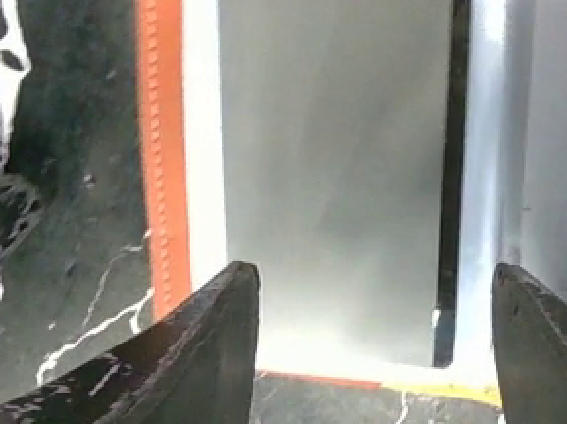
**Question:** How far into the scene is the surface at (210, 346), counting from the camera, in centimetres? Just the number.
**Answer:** 11.1

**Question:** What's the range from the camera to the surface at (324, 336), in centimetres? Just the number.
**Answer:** 18.3

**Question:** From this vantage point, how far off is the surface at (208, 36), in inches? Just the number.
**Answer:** 6.6

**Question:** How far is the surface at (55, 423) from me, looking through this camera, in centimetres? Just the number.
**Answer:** 8.0

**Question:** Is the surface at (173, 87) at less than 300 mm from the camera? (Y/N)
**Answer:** Y.

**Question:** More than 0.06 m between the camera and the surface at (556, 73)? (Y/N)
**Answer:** Y.

